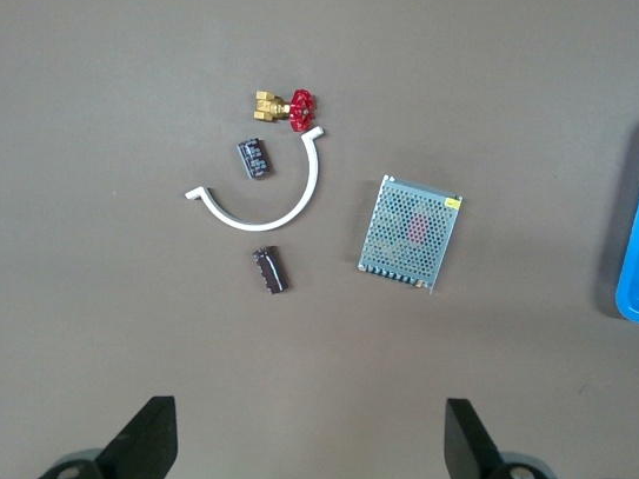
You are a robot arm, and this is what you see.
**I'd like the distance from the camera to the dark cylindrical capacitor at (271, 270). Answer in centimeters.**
61.1

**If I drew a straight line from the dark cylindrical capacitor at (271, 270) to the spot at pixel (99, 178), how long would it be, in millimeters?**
272

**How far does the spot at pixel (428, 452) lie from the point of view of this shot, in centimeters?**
64.7

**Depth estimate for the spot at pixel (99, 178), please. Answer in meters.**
0.642

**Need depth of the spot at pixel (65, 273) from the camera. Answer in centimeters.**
67.0

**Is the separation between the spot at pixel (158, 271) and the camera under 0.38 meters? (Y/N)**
N

